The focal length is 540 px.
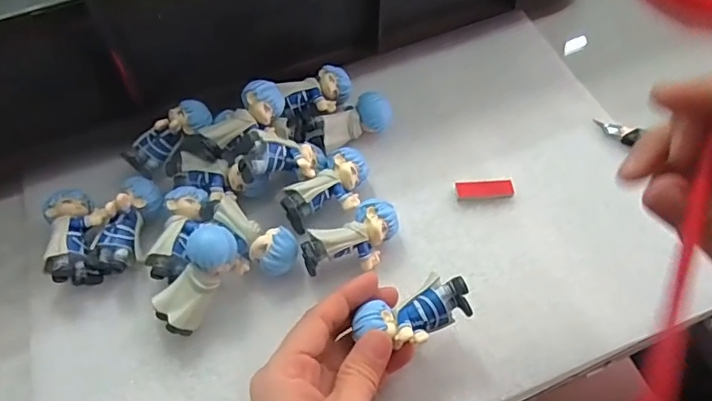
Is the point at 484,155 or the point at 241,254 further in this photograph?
the point at 484,155

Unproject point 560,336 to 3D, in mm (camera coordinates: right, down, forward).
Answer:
(115, 76, 303)

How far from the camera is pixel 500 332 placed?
1.015 feet

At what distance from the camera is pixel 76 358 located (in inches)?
12.04

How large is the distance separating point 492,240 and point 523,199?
0.039 meters

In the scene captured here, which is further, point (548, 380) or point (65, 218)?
point (65, 218)

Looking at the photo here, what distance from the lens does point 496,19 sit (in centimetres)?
45.2

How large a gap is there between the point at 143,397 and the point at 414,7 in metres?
0.308

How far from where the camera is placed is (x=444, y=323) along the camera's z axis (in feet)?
0.922

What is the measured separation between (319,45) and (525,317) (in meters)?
0.250

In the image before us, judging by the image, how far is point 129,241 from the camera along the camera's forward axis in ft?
1.072

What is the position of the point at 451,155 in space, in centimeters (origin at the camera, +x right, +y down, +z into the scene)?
(6.7, -3.2, 37.8)

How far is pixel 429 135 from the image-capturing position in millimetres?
388

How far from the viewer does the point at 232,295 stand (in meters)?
0.325

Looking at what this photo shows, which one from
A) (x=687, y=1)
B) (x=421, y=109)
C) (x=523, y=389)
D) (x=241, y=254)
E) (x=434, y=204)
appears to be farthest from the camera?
(x=687, y=1)

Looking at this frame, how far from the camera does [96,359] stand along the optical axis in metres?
0.305

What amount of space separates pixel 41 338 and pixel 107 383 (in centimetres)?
5.0

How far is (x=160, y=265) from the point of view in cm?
31.2

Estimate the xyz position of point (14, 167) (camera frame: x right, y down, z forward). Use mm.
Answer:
(-234, -23, 370)

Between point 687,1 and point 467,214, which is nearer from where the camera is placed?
point 467,214

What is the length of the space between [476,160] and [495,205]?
0.039m

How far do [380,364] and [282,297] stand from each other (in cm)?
8.6

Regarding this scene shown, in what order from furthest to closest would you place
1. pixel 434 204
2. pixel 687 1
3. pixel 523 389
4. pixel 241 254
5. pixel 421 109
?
pixel 687 1 > pixel 421 109 > pixel 434 204 > pixel 241 254 > pixel 523 389
